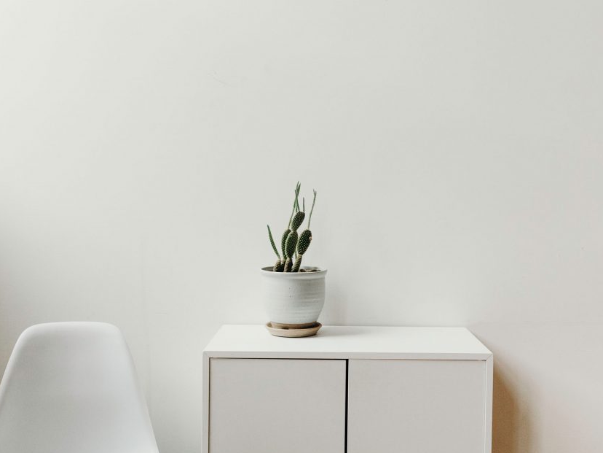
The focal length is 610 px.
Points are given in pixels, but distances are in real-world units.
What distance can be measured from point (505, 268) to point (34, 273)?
155cm

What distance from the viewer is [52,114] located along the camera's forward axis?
2.02m

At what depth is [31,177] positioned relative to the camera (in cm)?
203

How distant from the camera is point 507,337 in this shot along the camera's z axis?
201 centimetres

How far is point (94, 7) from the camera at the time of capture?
2.00m

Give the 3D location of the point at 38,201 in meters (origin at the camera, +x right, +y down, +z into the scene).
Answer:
(-0.86, -0.08, 2.03)

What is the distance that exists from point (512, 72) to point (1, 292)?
1828mm

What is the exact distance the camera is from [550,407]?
6.60ft

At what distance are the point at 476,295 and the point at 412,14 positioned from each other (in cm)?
94

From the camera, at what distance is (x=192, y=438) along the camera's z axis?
208 centimetres

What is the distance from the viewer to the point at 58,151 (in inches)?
79.5

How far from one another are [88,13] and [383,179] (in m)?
1.10

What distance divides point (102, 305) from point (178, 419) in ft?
1.51

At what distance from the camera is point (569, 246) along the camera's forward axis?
1.99 metres

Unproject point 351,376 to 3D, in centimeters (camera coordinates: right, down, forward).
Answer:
(14, 42, 171)

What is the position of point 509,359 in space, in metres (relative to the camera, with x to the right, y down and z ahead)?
(0.69, 0.44, 2.02)

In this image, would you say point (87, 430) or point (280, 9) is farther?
point (280, 9)

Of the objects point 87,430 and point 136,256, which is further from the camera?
point 136,256

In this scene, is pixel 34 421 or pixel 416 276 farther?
pixel 416 276

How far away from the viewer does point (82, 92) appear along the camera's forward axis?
2.01 metres

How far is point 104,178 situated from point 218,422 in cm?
87
